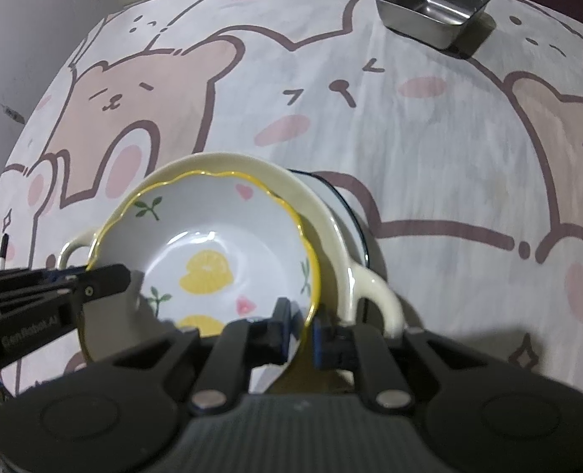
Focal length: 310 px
The camera's distance to the surface at x=402, y=126 comes out to 0.25 metres.
When the surface at x=238, y=80 and the surface at x=137, y=202 are compared by camera distance, the farther is the surface at x=238, y=80.
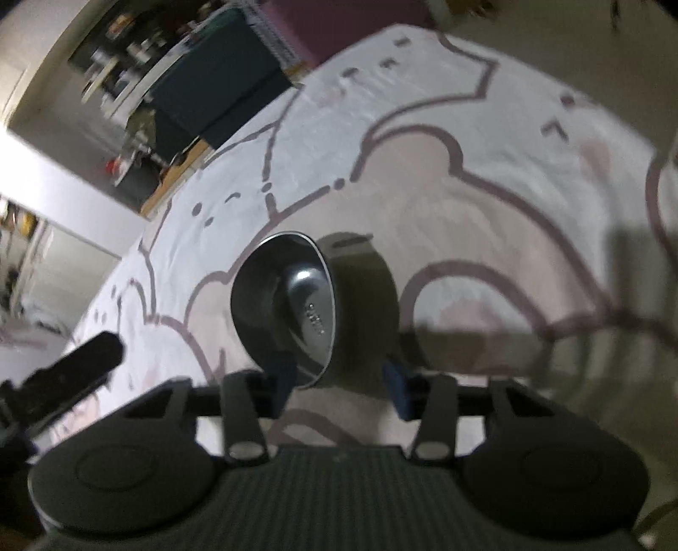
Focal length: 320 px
The camera's distance to the surface at x=527, y=204 comes out to 0.19 metres.
When the surface at x=157, y=57 and the surface at x=553, y=115 are compared by camera distance, the farther is the surface at x=157, y=57.
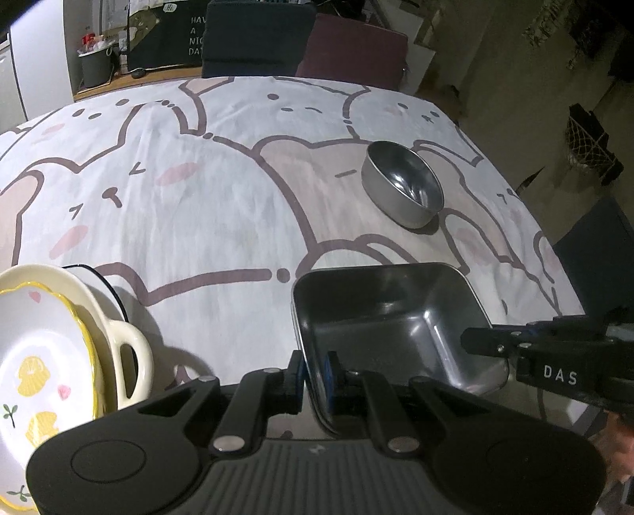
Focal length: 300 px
The camera's distance to the surface at x=338, y=288 comes out to 0.21 metres.
When the surface at x=209, y=275 and the surface at x=151, y=347 are compared by camera distance, the farther is the surface at x=209, y=275.
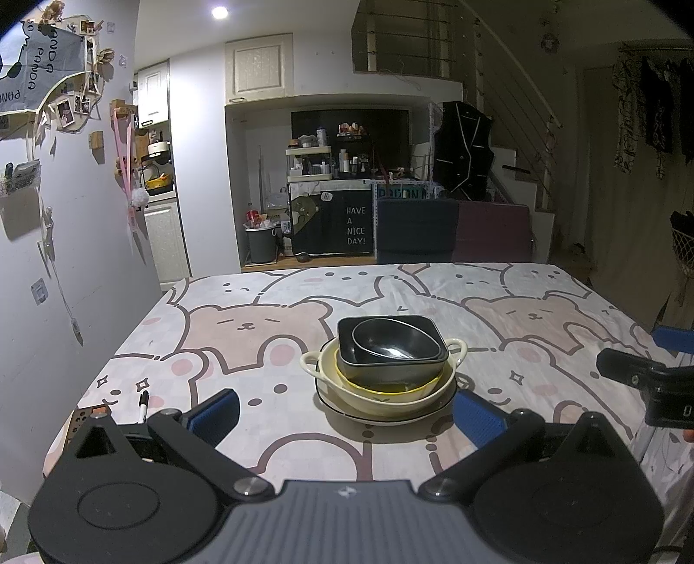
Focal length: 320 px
The camera's distance to the surface at x=443, y=191 comes out to 2.20 metres.
When the surface at x=296, y=317 and the surface at x=473, y=449 are compared by camera distance, the farther is the surface at x=296, y=317.
